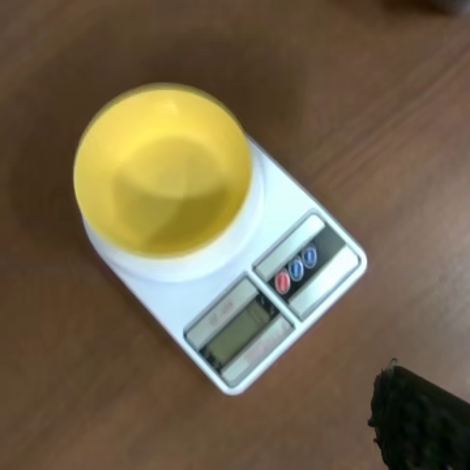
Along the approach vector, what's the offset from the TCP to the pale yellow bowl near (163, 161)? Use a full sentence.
Along where the gripper points, the separation between its tips and the pale yellow bowl near (163, 161) is 24.8 cm.
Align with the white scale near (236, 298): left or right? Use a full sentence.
To grasp the white scale near (236, 298), the jaws have to slide right.
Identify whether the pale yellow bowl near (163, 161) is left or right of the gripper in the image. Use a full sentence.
In the photo, the pale yellow bowl near (163, 161) is found to the left of the gripper.
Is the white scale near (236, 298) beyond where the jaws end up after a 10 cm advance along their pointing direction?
Yes
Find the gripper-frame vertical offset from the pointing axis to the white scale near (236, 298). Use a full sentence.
The up/down move of the end effector in its own frame that lines it up with the white scale near (236, 298) is 11.3 cm down.
